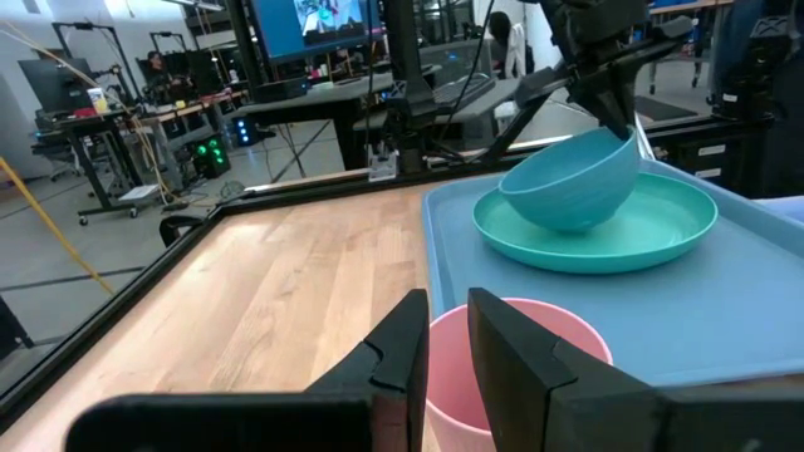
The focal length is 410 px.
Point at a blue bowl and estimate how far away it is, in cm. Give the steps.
Pixel: (568, 187)
Opposite edges: (518, 212), (638, 156)
Size in the image = sqrt((638 - 518)^2 + (212 - 156)^2) = 132 px
Physical size: about 13.0 cm
Depth = focal length * physical size / size in the image = 410 * 13.0 / 132 = 40.4 cm
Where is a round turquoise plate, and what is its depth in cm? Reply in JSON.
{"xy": [666, 217], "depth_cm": 46.0}
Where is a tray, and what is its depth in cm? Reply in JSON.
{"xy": [696, 318], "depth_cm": 31.8}
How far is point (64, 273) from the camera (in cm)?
295.9
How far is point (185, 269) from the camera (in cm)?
57.9
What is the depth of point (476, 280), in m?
0.422
